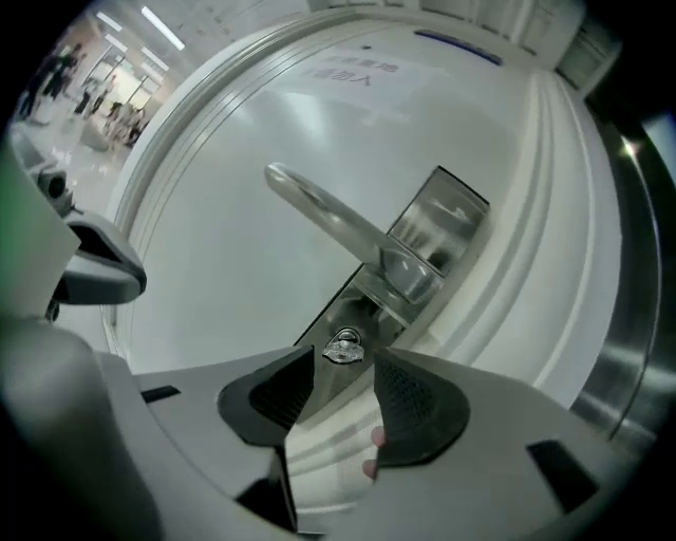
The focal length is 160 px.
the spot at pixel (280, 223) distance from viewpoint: 16.5 cm
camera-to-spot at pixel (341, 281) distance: 14.8 cm
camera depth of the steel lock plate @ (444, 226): 12.8 cm
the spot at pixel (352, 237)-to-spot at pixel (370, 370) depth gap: 4.6 cm
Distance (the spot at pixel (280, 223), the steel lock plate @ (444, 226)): 16.5 cm
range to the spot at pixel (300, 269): 15.6 cm
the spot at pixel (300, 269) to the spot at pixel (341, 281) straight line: 4.3 cm
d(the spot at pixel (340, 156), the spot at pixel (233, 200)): 15.0 cm
